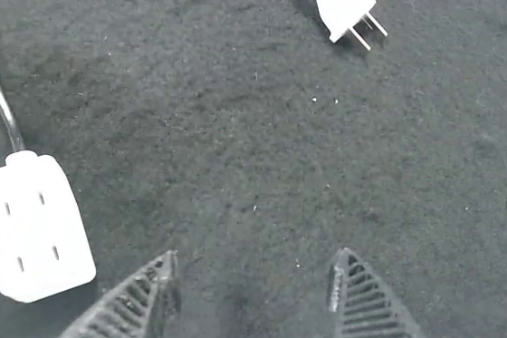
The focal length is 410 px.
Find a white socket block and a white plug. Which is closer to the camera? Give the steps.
White socket block: at (37, 226), depth ≈ 14.1 cm
White plug: at (346, 18), depth ≈ 19.1 cm
Compare the depths: 14.1 < 19.1
Closer: white socket block
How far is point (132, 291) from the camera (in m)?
0.110
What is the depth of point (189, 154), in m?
0.177
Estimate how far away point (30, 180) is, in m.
0.145
